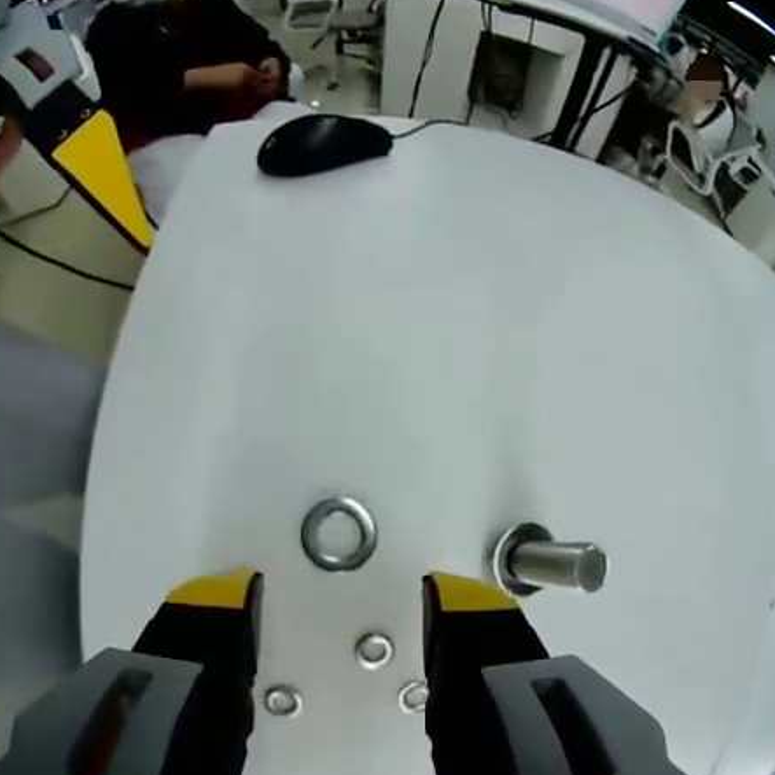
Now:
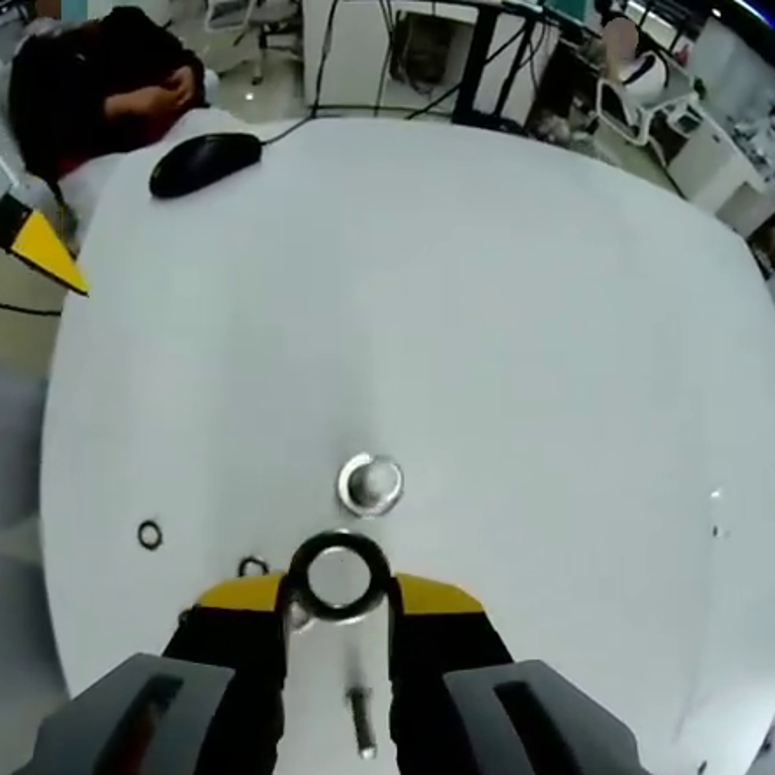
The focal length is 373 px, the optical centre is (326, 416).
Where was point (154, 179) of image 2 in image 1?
[265, 151]
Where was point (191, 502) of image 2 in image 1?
[293, 558]
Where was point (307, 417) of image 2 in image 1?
[450, 467]
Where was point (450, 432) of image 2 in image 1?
[591, 498]
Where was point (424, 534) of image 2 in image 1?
[553, 609]
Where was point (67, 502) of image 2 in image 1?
[116, 530]
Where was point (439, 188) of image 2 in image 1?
[574, 221]
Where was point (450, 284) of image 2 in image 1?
[594, 330]
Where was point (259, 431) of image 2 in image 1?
[392, 478]
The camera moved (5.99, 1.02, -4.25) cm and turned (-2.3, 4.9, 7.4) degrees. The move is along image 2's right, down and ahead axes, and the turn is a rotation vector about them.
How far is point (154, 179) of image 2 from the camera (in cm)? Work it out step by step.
In image 1: (265, 151)
Lens distortion: too large to triangulate
Depth by eye ~ 25.2 cm
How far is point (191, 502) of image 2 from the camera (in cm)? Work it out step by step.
In image 1: (293, 558)
Lens distortion: too large to triangulate
Depth by eye ~ 21.0 cm
